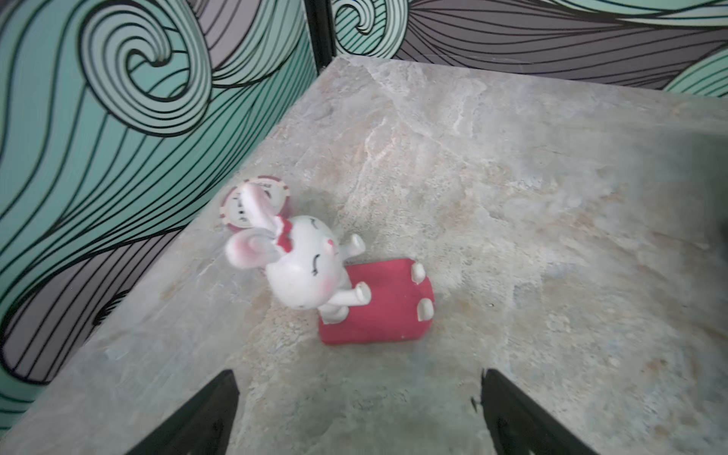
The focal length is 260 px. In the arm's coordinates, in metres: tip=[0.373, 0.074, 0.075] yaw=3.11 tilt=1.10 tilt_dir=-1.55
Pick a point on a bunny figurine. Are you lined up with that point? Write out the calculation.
Bunny figurine: at (294, 247)
Spot straight below the gripper: (366, 400)
Gap right in the image ≈ -0.024 m
Gap up in the image ≈ 0.045 m
Image right, in the arm's axes = (cos(yaw), sin(yaw)) = (cos(3.11), sin(3.11)) = (-1.000, 0.032)
Image up, in the arm's axes = (-sin(yaw), cos(yaw)) = (-0.032, -1.000)
Move = gap right × image right + gap up × image up = -0.024 × (-1.000, 0.032) + 0.045 × (-0.032, -1.000) = (0.023, -0.046) m
Goal = tip + move = (0.373, 0.074) + (0.023, -0.046) = (0.396, 0.028) m
Length of the move = √(0.023² + (-0.046)²) = 0.051 m
Lined up (within 0.02 m)? 0.051 ≥ 0.02, so no
